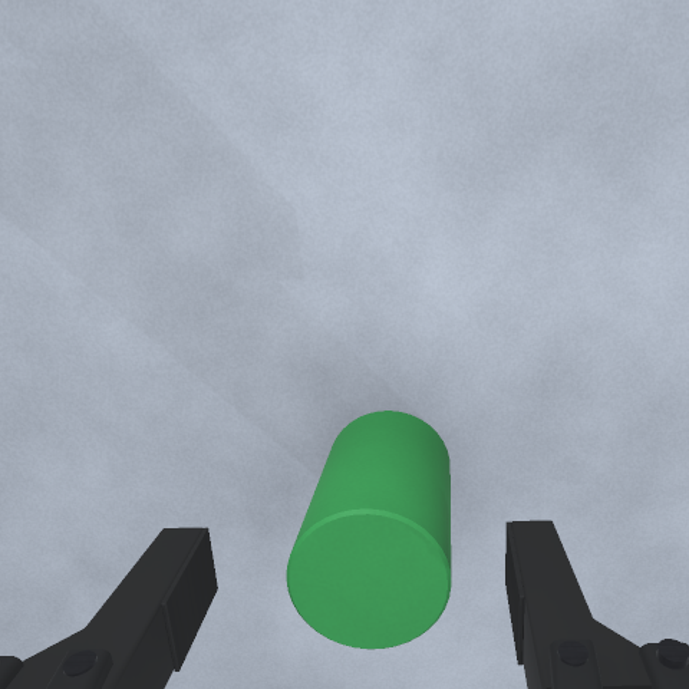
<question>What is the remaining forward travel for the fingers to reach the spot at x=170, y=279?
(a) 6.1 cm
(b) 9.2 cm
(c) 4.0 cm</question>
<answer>c</answer>
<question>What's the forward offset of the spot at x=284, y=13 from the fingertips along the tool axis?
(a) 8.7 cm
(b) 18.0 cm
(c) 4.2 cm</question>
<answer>c</answer>
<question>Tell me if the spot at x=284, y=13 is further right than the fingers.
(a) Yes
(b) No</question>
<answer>b</answer>
